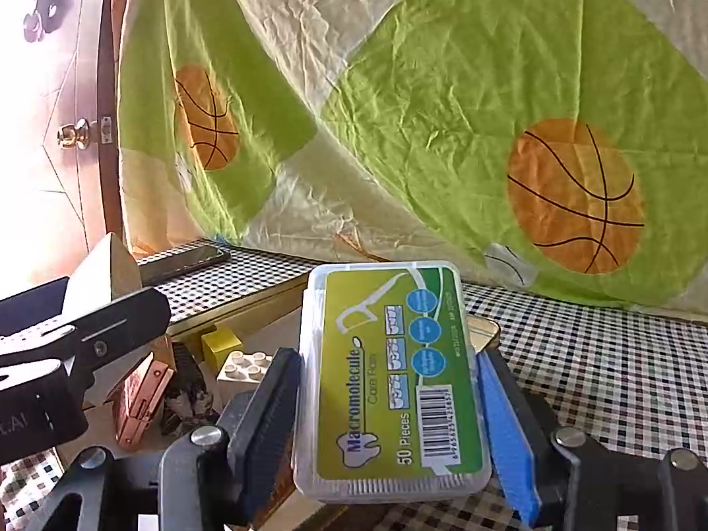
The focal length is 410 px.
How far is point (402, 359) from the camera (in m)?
0.111
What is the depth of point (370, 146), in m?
0.463
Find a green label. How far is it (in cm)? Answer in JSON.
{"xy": [397, 407], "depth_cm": 10.1}
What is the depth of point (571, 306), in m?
0.434
